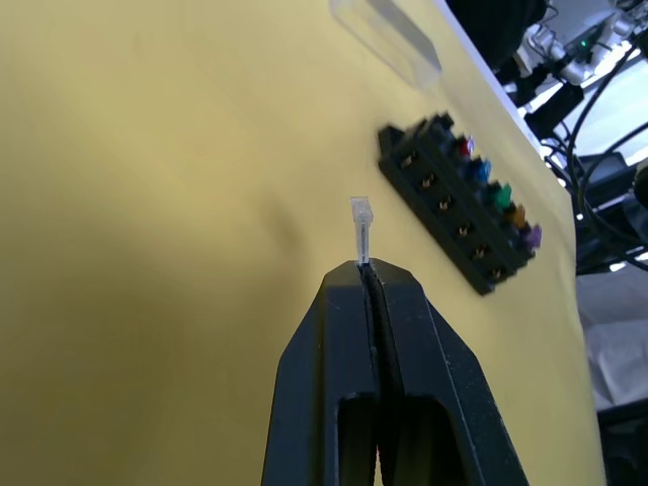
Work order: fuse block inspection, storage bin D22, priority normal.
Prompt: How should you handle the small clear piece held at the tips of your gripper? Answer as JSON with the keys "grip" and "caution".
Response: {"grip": "light but steady", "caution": "avoid squeezing hard or knocking it, as it is small and could slip or crack"}

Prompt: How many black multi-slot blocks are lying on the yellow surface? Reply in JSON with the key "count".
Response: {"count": 1}

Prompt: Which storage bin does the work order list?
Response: Bin D22

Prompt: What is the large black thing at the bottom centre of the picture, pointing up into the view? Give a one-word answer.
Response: Gripper

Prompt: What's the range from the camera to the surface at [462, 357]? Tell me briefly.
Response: The depth of the surface at [462, 357] is 6.3 cm.

